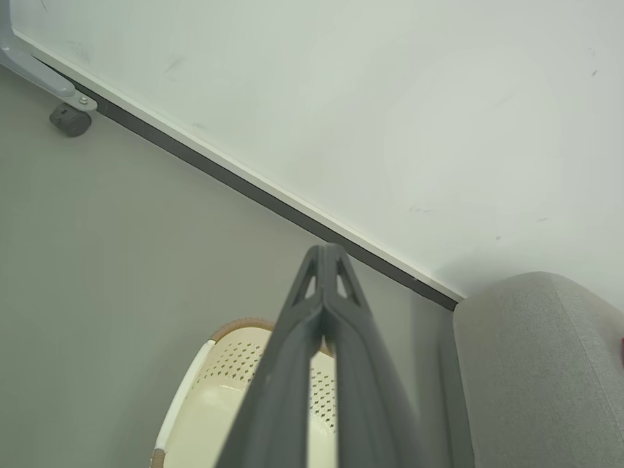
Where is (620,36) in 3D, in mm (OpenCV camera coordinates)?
(475, -307, 479)

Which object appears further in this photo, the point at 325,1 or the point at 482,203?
the point at 482,203

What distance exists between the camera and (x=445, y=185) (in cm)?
67.8

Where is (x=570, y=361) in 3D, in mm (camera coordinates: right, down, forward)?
(402, 198, 487)

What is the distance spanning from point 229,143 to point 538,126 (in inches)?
22.98

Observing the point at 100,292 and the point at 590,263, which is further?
the point at 590,263

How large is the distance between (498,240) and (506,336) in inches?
9.54

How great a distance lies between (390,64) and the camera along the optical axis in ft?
1.832

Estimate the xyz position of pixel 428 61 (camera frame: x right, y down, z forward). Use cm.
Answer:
(19.3, -28.6, 54.6)

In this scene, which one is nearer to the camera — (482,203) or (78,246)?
(78,246)

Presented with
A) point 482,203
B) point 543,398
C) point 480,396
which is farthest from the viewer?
point 482,203

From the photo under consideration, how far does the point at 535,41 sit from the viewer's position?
1.658 feet

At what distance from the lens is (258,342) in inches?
18.06

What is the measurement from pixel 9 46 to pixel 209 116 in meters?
0.336

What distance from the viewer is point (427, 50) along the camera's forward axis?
1.761ft

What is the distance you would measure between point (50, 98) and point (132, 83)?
16.0 centimetres

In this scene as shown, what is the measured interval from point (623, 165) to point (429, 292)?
0.483 metres

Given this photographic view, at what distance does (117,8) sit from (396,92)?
49.5 centimetres

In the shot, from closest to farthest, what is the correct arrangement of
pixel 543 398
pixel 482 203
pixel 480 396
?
pixel 543 398, pixel 480 396, pixel 482 203

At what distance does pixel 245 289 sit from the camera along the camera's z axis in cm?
62.5

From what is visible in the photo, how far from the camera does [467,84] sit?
0.559 meters

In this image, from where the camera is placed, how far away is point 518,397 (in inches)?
20.08

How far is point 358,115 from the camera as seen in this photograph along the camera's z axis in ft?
2.029
